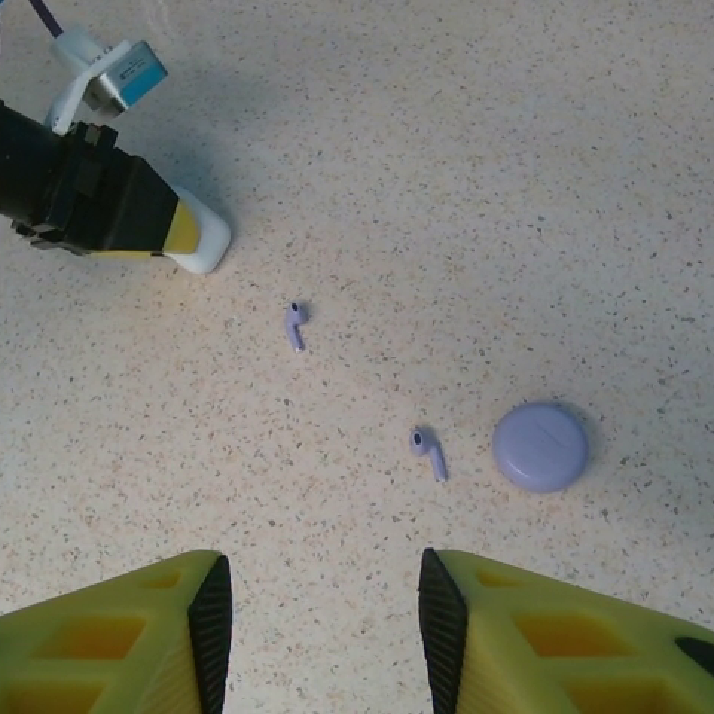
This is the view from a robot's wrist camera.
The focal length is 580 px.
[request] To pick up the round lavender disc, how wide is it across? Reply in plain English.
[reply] The physical width of the round lavender disc comes out to 0.048m.
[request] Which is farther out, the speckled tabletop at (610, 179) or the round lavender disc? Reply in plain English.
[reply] Of the two, the speckled tabletop and the round lavender disc, the farther is the speckled tabletop.
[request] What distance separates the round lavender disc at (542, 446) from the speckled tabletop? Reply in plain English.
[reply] From the round lavender disc to the speckled tabletop it is 0.202m.
